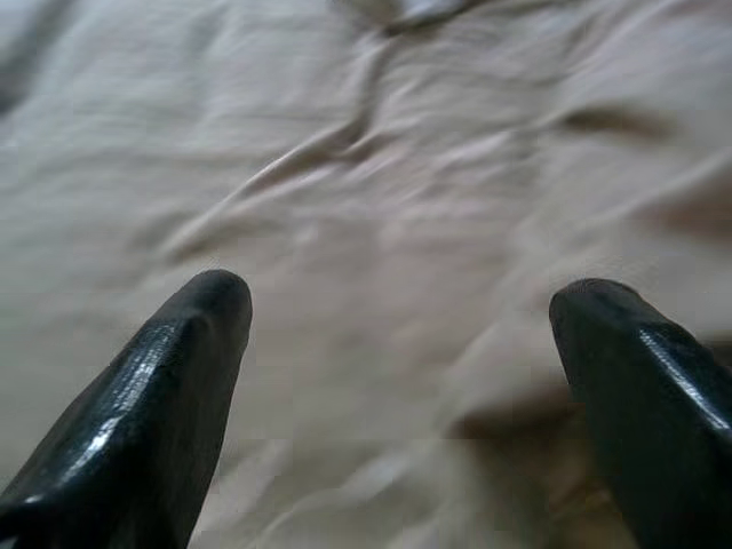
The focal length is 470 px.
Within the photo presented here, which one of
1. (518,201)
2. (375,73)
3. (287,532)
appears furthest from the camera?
(375,73)

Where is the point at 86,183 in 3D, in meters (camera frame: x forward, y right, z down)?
(0.292, -0.179, -0.057)

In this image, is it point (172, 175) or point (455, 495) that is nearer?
point (455, 495)

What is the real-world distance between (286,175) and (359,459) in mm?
184

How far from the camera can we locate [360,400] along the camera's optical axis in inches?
8.38

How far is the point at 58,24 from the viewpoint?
0.393 meters

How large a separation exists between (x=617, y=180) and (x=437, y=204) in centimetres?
12.7

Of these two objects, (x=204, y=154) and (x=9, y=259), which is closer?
(x=9, y=259)

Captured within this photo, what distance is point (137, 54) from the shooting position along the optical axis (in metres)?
0.376

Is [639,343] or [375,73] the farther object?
[375,73]

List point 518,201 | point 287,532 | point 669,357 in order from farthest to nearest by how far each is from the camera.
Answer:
1. point 518,201
2. point 287,532
3. point 669,357

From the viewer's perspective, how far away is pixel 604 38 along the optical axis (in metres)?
0.288

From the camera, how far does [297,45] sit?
15.33 inches

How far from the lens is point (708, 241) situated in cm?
13.5

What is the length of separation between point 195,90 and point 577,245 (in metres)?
0.307

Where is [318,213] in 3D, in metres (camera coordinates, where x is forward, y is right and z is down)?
(0.283, -0.031, -0.037)

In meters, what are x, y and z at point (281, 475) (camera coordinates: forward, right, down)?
(0.194, -0.037, 0.085)

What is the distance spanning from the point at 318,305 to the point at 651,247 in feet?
0.508

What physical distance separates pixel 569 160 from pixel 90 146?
301mm

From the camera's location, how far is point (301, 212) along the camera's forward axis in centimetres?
28.3

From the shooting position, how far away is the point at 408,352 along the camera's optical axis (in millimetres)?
228

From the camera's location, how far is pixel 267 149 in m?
0.316

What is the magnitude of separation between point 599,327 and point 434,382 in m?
0.144
